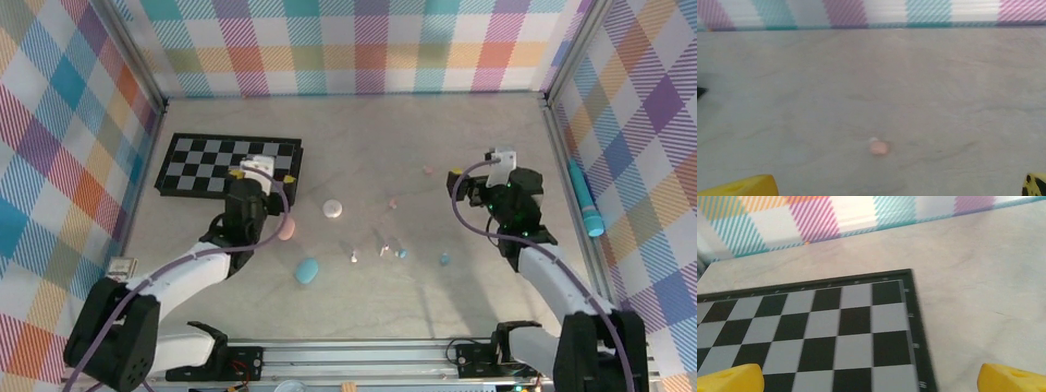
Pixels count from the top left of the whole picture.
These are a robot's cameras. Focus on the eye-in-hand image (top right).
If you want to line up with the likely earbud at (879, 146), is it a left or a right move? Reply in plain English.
Measured against the claw, the likely earbud at (879, 146) lies left.
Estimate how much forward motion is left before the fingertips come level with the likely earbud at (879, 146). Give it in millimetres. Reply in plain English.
Depth-wise, along the approach, the likely earbud at (879, 146) lies in front of the fingers by 167 millimetres.
